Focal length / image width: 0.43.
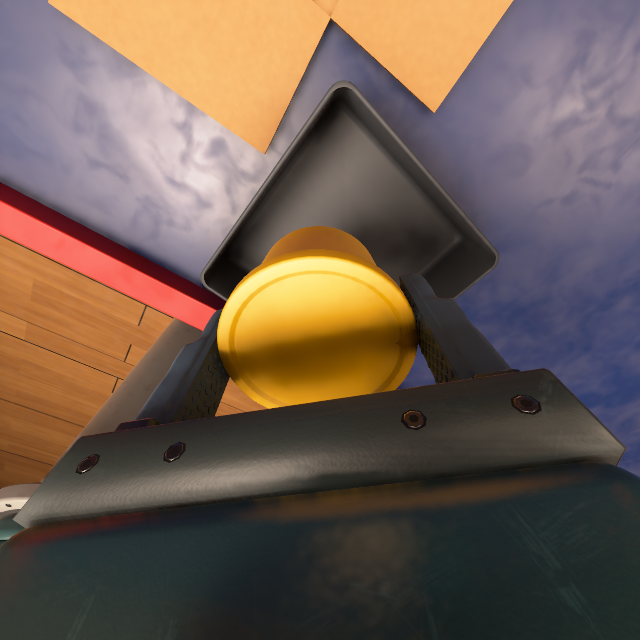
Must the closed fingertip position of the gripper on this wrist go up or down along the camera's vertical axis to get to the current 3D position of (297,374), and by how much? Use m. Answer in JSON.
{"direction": "down", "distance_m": 0.031}

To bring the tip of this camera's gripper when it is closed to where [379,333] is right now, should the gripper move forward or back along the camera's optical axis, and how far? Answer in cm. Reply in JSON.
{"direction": "back", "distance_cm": 3.2}

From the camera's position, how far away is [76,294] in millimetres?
1196

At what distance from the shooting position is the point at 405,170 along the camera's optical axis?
0.751 ft

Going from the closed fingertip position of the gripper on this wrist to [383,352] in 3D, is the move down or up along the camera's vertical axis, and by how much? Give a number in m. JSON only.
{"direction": "down", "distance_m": 0.020}

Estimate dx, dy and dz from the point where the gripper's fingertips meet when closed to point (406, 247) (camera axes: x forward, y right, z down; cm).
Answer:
(11.3, 7.9, -5.9)

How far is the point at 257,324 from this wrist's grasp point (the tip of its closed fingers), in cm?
4.2

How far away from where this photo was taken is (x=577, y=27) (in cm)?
19.2

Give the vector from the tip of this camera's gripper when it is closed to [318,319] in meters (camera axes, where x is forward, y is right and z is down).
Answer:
(-0.035, 0.001, 0.006)

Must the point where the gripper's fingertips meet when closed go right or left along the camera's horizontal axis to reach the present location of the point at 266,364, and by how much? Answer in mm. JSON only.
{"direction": "left", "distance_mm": 22}

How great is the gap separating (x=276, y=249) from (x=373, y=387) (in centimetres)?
8.2

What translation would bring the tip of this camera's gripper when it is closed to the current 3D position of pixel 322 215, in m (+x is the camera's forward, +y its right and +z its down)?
(0.098, 0.004, -0.083)

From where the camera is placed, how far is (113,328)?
128.3cm

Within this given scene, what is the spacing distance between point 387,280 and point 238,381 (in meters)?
0.079

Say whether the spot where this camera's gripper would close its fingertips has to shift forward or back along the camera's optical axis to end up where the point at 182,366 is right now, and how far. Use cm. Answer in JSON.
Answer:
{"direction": "back", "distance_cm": 3.9}

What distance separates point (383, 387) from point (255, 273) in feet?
0.252

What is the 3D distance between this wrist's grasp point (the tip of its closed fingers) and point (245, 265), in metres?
0.146

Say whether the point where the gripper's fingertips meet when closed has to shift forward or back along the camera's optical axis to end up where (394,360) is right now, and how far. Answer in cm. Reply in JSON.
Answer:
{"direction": "back", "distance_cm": 2.4}

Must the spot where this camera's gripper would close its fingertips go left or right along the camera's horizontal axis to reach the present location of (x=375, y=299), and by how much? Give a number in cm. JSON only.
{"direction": "right", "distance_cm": 2.3}

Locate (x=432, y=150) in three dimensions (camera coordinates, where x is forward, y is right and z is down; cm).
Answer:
(22.8, 8.7, -13.2)
